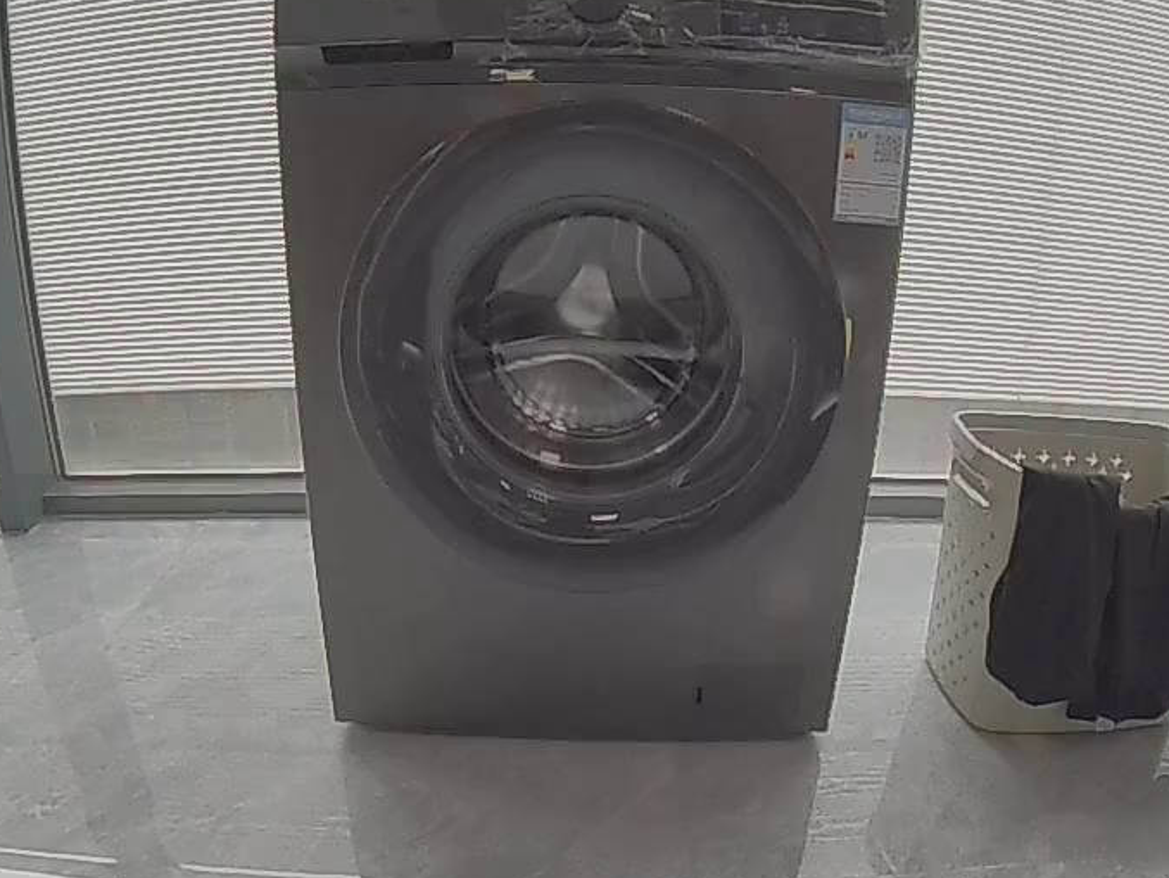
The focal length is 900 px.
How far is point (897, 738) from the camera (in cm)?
105.6
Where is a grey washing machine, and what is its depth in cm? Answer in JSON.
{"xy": [594, 201], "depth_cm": 79.1}
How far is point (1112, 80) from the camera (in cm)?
139.7
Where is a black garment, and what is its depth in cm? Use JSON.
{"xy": [1055, 588], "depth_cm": 89.7}
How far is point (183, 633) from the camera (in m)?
1.276
